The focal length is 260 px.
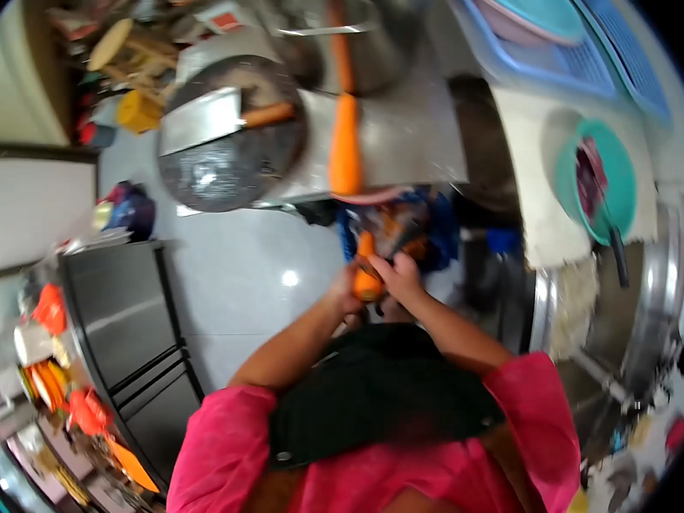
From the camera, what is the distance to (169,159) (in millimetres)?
446

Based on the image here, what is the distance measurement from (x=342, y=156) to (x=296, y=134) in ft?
0.32

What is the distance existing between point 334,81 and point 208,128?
257mm

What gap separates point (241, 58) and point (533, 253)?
0.69 metres

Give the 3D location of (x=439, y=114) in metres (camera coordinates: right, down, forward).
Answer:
(0.189, -0.267, 0.422)

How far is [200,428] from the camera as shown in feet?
0.71

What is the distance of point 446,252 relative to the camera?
0.78m

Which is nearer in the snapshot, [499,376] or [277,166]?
[499,376]

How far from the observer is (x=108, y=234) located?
0.88 meters

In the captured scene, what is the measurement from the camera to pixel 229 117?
1.347 feet

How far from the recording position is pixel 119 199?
1.08 meters

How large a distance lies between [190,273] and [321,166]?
122.4cm

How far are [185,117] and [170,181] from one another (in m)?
0.15

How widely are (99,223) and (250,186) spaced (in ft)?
4.62

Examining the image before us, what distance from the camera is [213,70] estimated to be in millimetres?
417

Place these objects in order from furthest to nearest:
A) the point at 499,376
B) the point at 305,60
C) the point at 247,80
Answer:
the point at 247,80 → the point at 305,60 → the point at 499,376

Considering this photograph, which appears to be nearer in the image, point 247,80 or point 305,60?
point 305,60

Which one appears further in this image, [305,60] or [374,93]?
[374,93]

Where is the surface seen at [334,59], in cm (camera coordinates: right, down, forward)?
(-0.4, -32.8, 34.8)

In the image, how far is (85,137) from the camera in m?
0.99

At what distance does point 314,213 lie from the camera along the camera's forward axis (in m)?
0.97

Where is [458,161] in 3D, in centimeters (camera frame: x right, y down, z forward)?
(22.0, -17.6, 43.3)

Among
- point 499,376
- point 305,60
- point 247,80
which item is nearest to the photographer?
point 499,376
